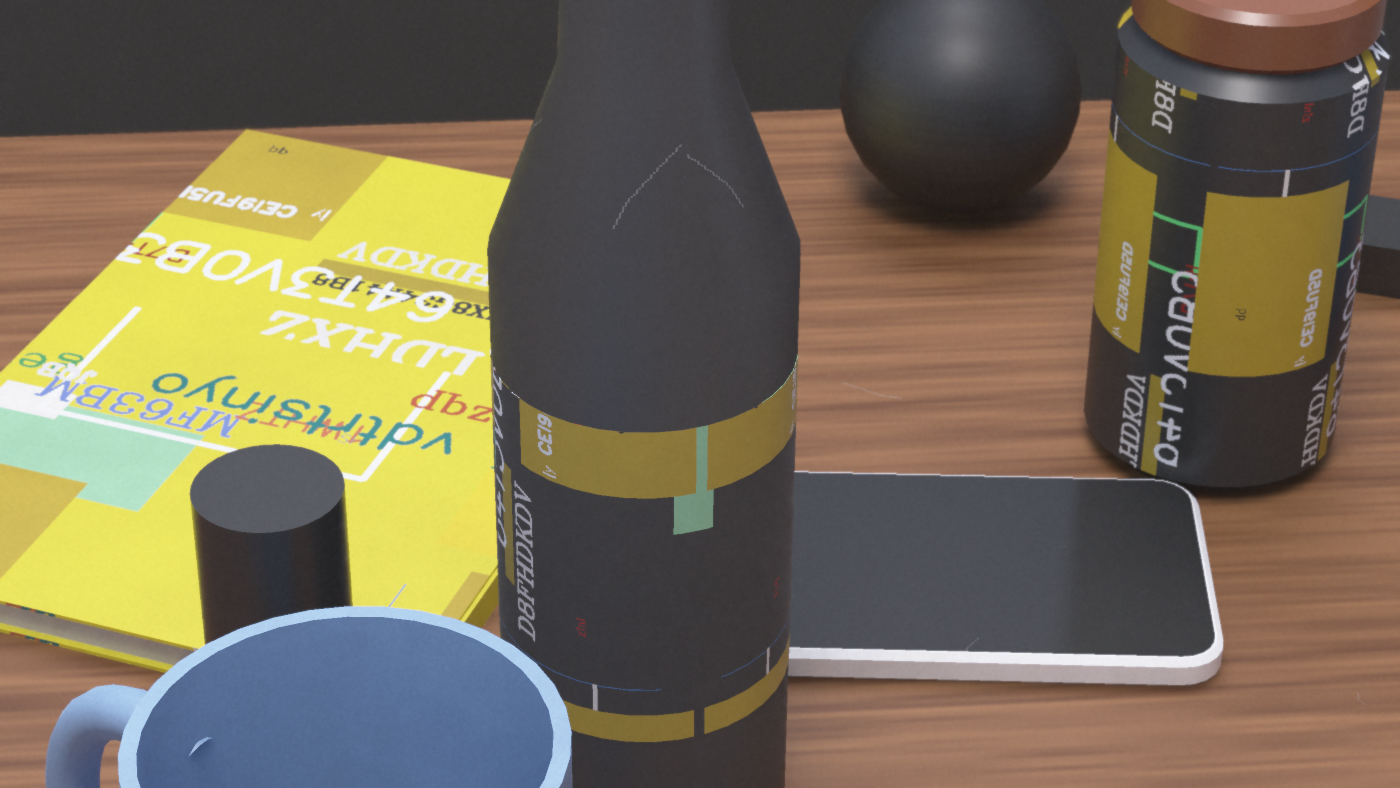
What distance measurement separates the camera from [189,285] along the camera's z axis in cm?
82.7

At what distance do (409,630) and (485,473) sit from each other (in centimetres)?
20.5

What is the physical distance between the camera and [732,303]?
1.886ft

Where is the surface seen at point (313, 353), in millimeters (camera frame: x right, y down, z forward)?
(-99, -10, 800)

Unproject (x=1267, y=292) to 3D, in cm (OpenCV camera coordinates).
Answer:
(13.3, -2.4, 72.9)

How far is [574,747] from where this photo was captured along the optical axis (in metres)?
0.630

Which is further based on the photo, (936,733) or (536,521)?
(936,733)

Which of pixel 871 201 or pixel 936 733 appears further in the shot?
pixel 871 201

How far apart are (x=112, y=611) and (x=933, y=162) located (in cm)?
26.5

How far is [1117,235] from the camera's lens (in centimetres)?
74.3

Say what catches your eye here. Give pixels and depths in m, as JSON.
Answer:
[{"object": "phone", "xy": [1000, 580], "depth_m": 0.724}]

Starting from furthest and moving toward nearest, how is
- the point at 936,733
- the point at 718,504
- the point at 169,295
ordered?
the point at 169,295 → the point at 936,733 → the point at 718,504

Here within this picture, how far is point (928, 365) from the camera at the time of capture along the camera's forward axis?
0.815m

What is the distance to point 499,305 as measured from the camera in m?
0.589

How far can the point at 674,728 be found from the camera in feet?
2.047

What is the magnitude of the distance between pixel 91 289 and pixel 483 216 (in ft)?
0.357

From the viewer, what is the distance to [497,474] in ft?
2.020

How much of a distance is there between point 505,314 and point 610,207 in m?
0.035
